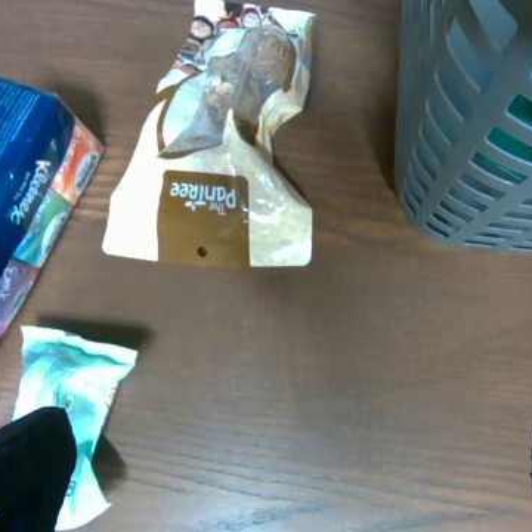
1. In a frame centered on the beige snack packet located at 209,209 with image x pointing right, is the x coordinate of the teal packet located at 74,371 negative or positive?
negative
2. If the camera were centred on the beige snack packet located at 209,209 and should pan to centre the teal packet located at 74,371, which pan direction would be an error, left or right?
right
